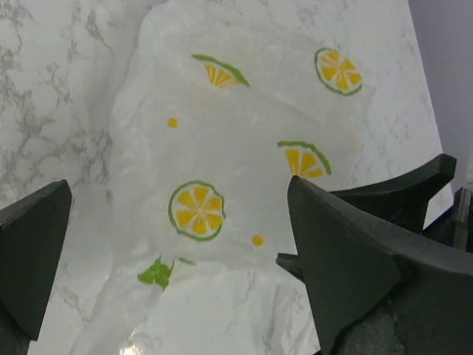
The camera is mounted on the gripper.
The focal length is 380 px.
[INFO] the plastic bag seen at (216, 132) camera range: 41.0 centimetres
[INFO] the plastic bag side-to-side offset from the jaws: right 4.0 centimetres
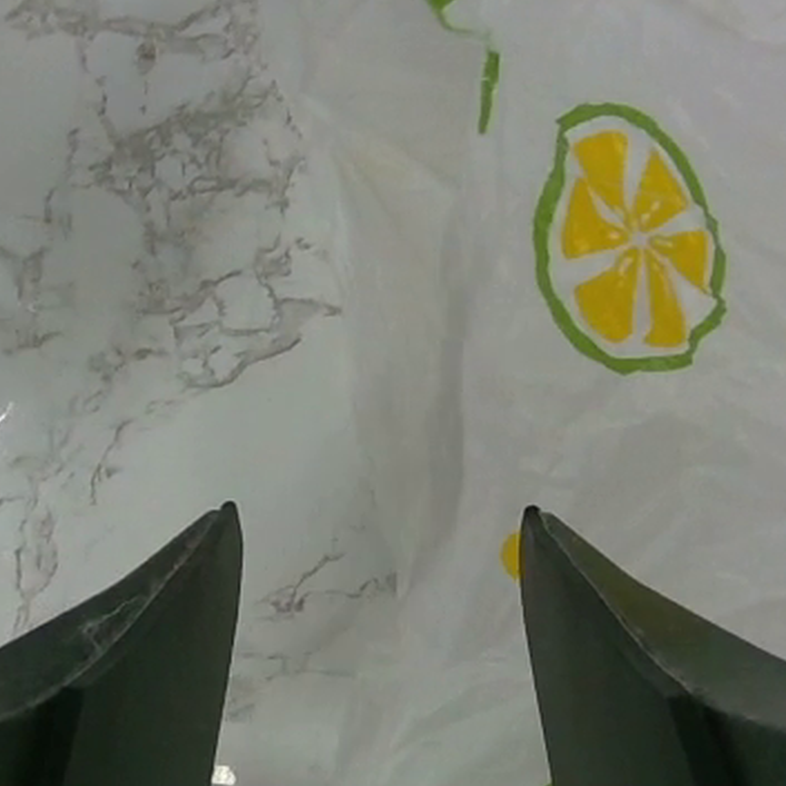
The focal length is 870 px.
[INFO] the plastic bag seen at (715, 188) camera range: 25.9 centimetres
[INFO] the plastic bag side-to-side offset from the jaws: right 10.1 centimetres
